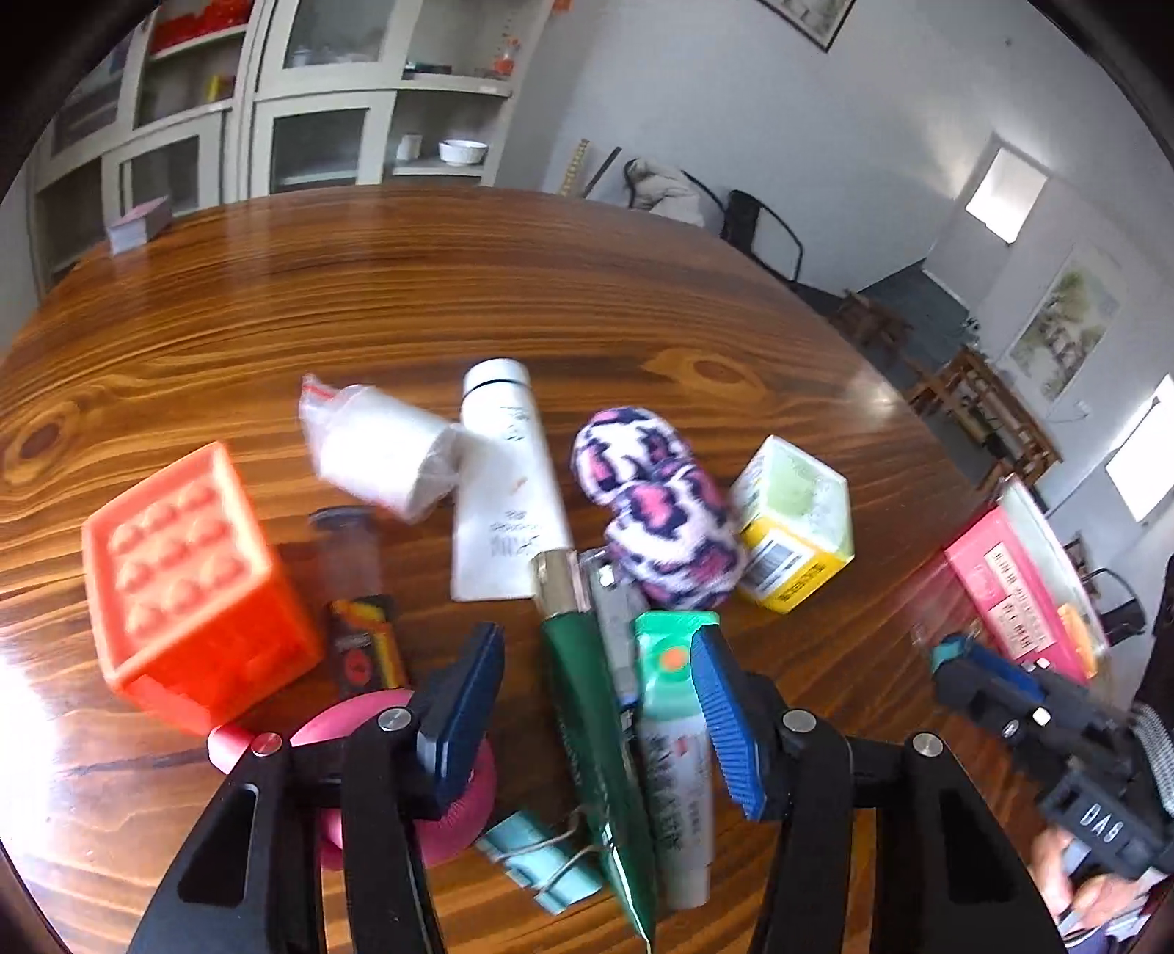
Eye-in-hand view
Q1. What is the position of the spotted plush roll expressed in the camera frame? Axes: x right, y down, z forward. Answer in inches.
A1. (0.9, -0.1, 5.9)

